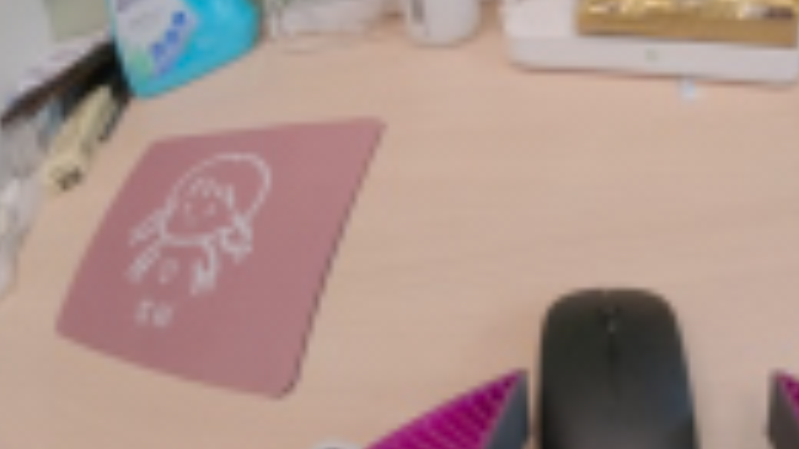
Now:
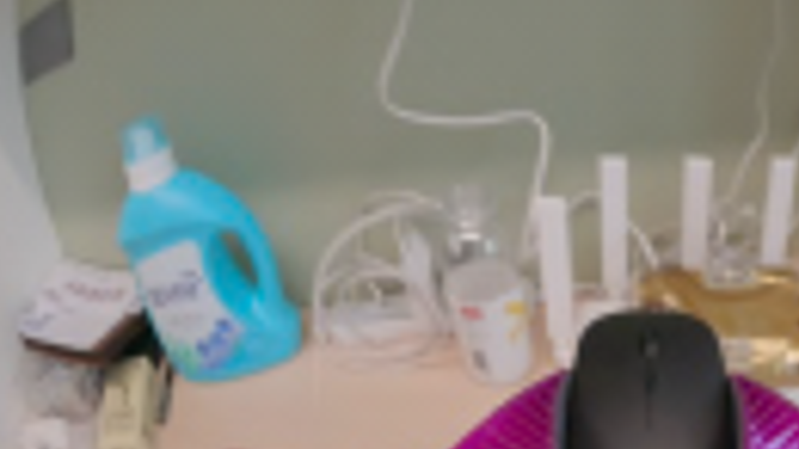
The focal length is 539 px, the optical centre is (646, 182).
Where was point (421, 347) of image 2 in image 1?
[367, 24]
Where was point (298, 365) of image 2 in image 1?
[245, 59]
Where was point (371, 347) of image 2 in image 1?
[320, 32]
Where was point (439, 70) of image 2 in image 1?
out of view
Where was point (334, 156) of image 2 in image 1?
out of view
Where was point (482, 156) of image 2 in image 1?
out of view
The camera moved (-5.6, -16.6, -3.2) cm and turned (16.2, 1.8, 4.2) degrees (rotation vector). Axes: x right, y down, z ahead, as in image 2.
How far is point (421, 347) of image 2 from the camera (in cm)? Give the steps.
Match in image 1: (367, 24)
Lens distortion: too large to triangulate
Depth by eye ≈ 49.0 cm
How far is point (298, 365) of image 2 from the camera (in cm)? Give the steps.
Match in image 1: (245, 59)
Lens distortion: too large to triangulate
Depth by eye ≈ 45.0 cm
